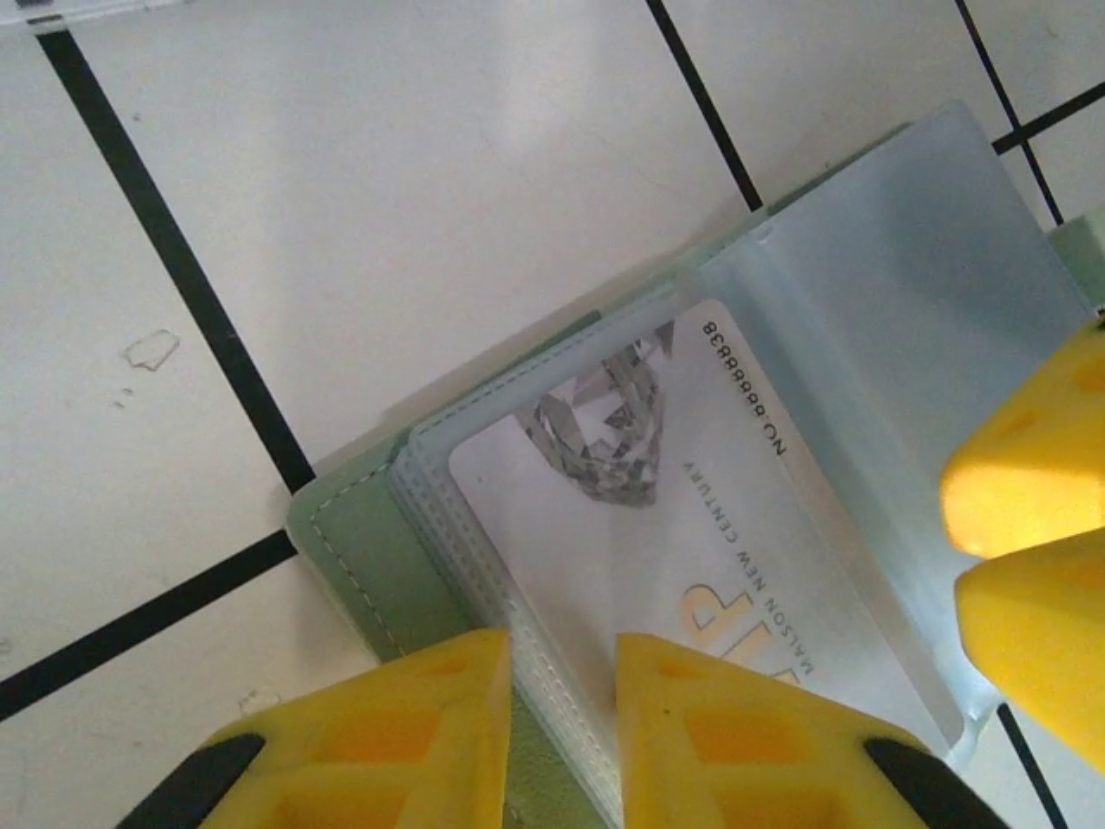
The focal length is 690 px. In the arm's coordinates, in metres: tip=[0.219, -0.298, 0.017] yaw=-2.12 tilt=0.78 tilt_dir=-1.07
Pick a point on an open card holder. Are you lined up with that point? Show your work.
Open card holder: pixel (354, 553)
Spot straight below the gripper: (559, 667)
Error right in the image: about -0.028 m
Error up in the image: about 0.015 m
Image right, in the arm's axes = (cos(yaw), sin(yaw)) = (cos(-2.12), sin(-2.12)) = (-0.522, -0.853)
Image up, in the arm's axes = (-sin(yaw), cos(yaw)) = (0.853, -0.522)
Move = error right * image right + error up * image up = -0.028 * (-0.522, -0.853) + 0.015 * (0.853, -0.522) = (0.027, 0.016) m
New position = tip + move = (0.219, -0.298) + (0.027, 0.016) = (0.246, -0.282) m
Length of the move = sqrt(0.027^2 + 0.016^2) = 0.031 m
Lined up (within 0.02 m)? 0.031 >= 0.02, so no
